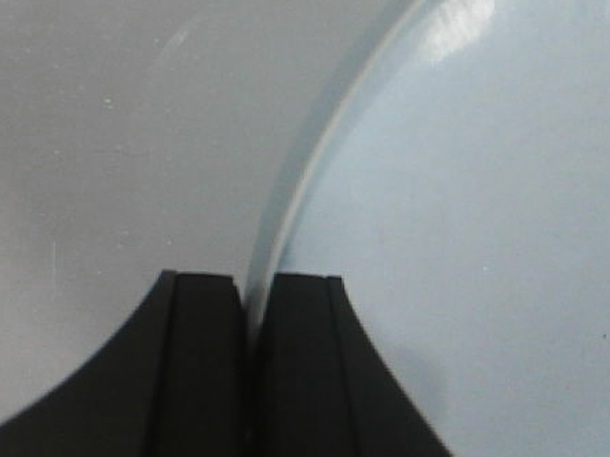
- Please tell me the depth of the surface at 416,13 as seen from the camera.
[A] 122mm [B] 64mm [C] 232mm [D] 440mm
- [A] 122mm
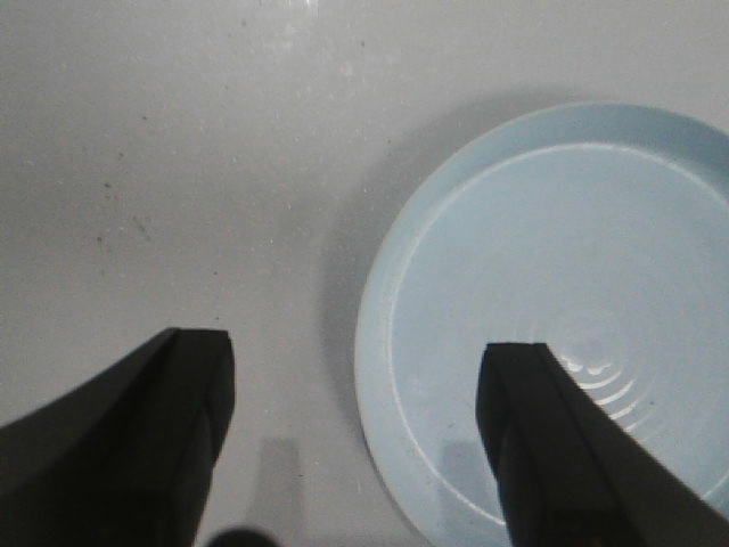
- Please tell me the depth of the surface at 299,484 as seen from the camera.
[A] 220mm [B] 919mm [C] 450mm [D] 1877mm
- [A] 220mm
